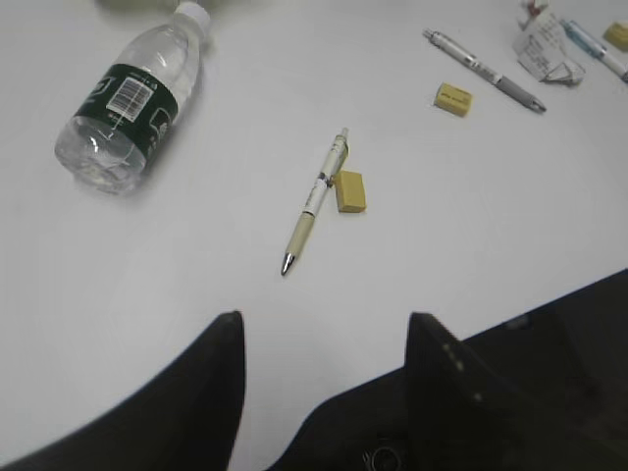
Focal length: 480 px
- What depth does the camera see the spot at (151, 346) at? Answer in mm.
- 332mm
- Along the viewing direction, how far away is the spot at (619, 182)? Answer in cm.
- 46.1cm
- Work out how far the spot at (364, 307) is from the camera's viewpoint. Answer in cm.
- 36.9cm
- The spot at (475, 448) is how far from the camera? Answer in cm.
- 7.3cm
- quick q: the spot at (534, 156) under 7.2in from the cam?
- No
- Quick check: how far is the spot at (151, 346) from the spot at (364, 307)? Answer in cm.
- 15.5cm
